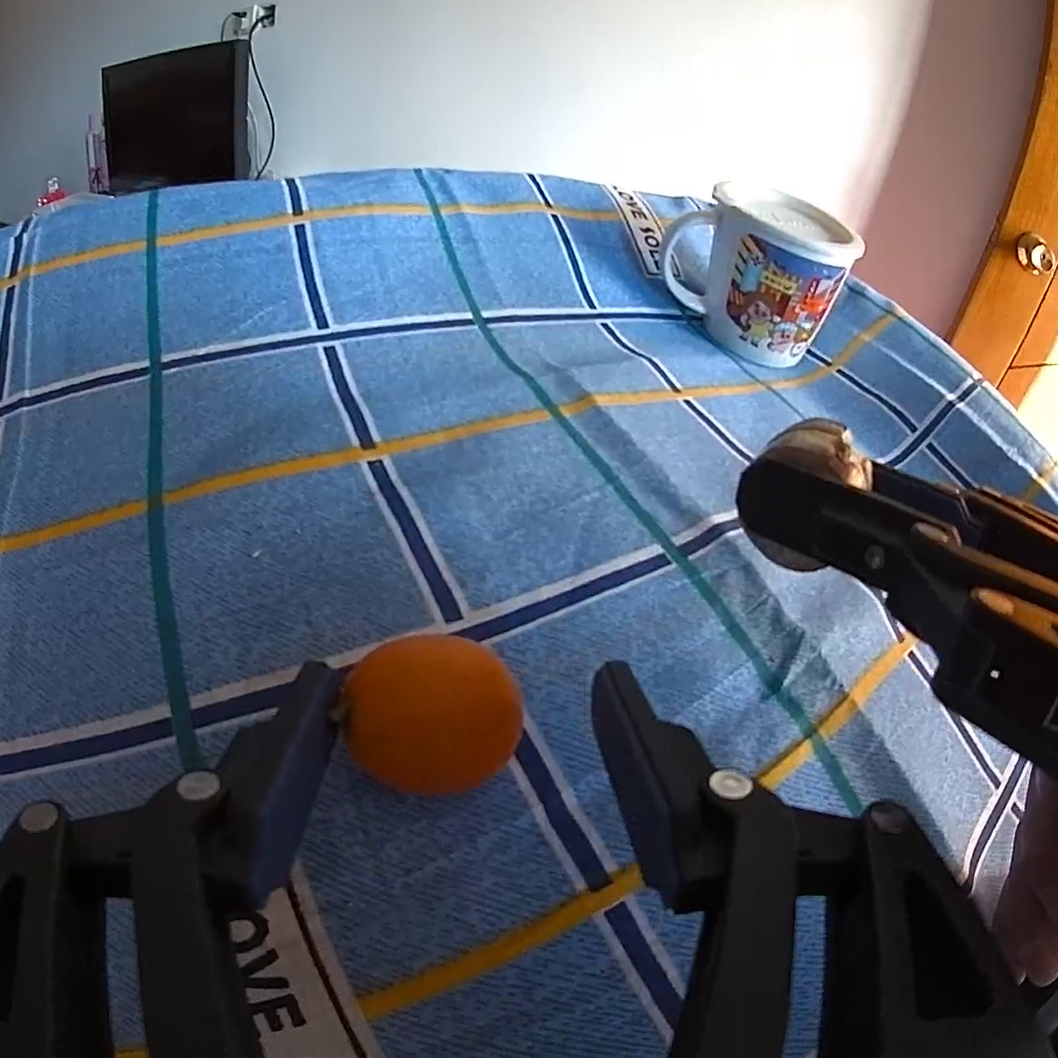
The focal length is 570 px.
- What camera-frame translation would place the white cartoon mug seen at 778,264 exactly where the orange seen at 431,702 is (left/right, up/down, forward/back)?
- left by 18.0 cm, down by 18.1 cm and back by 14.6 cm
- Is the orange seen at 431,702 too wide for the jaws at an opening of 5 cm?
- no
